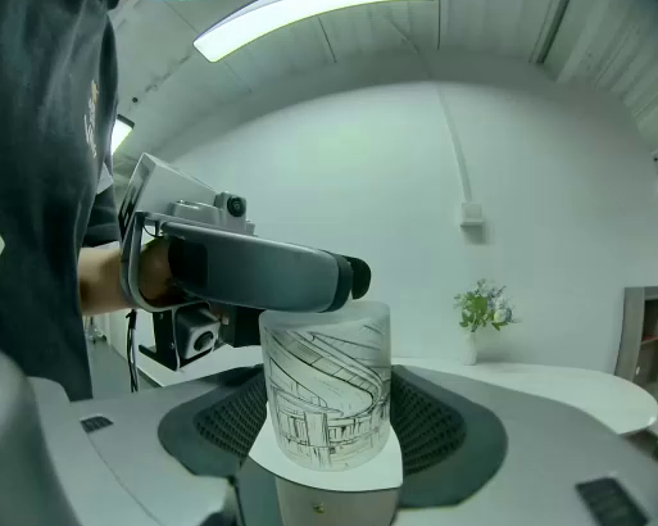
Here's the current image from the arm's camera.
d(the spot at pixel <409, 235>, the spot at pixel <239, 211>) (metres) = 0.774
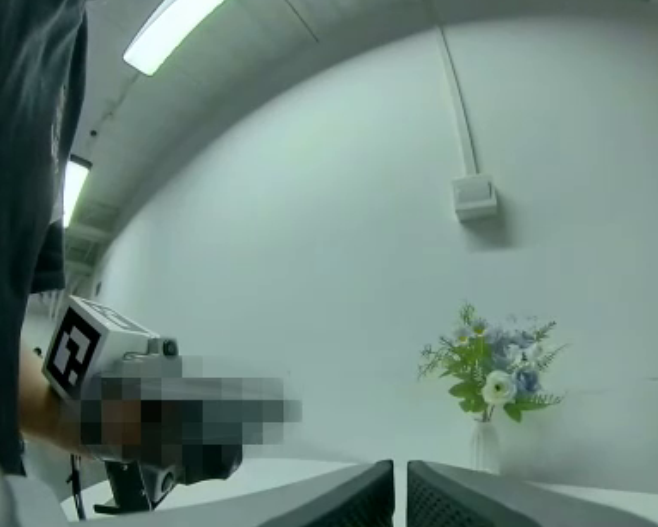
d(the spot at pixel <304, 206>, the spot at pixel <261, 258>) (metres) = 0.223
